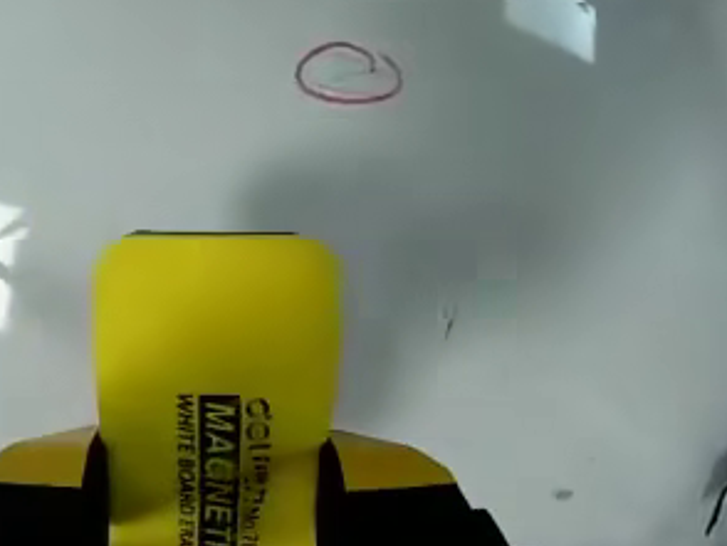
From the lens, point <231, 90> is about 0.17m away.
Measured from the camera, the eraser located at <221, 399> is 0.09m away.
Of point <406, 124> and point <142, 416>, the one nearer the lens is point <142, 416>.
